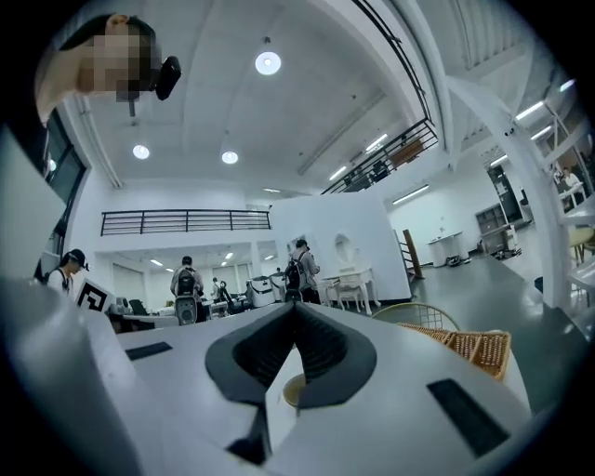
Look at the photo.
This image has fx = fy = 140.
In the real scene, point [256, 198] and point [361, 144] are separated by 5040 millimeters, point to point.
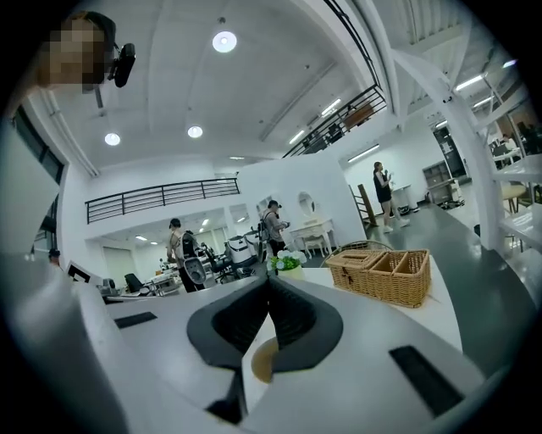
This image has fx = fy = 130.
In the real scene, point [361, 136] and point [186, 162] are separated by 6211 millimeters, point to point.
